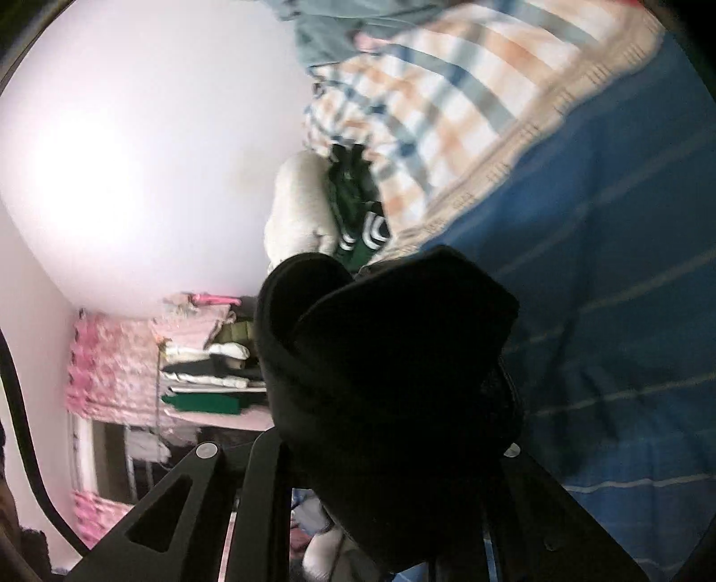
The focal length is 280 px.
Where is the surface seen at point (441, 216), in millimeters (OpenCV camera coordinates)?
(99, -103, 309)

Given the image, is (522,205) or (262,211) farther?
(262,211)

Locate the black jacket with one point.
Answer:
(389, 358)

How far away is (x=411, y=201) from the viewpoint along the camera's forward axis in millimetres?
360

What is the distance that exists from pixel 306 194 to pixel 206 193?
0.88m

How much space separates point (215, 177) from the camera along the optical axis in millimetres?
986

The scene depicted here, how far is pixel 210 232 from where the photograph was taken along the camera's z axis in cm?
124.6

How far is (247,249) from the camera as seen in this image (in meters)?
1.42

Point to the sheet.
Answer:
(627, 268)

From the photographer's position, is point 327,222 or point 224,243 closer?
point 327,222

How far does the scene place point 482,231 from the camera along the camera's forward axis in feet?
0.80

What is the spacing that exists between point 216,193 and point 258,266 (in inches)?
22.69

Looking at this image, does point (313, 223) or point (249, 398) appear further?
point (249, 398)

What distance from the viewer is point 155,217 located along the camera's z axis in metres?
1.04

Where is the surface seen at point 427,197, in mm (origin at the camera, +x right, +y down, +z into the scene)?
(90, -137, 334)

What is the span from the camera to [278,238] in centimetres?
51.2

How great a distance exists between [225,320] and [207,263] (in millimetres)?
559

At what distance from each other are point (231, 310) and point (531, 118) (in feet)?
6.67

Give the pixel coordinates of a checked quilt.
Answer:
[447, 107]

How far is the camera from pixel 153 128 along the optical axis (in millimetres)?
674
